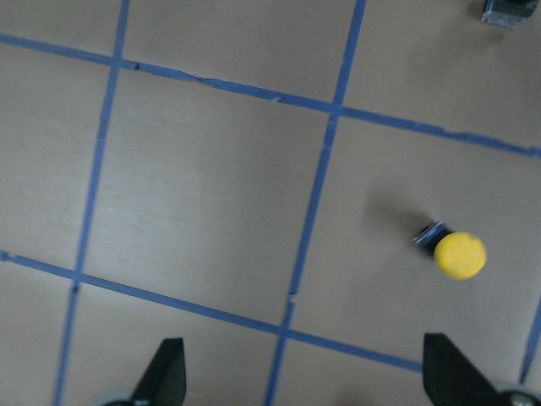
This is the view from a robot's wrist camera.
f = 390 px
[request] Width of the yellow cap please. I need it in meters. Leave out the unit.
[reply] 0.038
